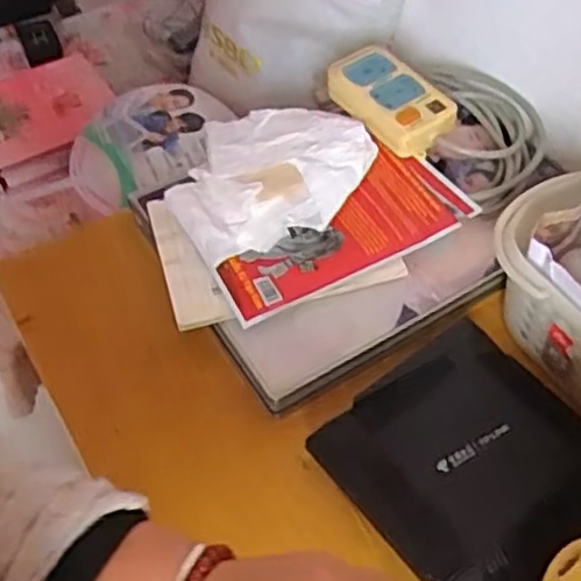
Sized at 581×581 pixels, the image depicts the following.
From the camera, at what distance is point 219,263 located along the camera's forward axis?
0.66m

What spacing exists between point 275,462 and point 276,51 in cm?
50.7

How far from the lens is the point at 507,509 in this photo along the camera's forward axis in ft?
1.75

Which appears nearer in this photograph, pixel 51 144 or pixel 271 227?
pixel 271 227

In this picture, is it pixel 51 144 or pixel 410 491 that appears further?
pixel 51 144

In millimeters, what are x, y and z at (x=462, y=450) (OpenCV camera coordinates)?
(125, 115, 567)

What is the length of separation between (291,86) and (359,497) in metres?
0.53

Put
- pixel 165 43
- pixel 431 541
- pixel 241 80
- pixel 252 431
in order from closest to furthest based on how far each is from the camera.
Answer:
pixel 431 541, pixel 252 431, pixel 241 80, pixel 165 43

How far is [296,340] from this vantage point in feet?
2.06

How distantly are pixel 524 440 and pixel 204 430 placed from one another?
245mm

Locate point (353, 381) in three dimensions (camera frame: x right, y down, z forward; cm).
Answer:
(5.1, 7.3, 63.5)

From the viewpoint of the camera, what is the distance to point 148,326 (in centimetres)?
65.6

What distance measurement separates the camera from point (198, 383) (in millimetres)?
639

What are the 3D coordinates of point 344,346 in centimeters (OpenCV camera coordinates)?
(4.3, 4.4, 62.9)

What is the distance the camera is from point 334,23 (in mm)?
868

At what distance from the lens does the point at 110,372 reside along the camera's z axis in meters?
0.66

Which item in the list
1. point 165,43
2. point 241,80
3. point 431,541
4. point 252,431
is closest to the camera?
point 431,541

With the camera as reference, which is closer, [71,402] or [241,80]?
[71,402]

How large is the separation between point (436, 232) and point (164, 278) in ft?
0.78

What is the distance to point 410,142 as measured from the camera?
2.405 feet

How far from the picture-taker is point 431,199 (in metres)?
0.71

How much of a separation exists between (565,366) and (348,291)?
7.31 inches

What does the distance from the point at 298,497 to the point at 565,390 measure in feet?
0.74
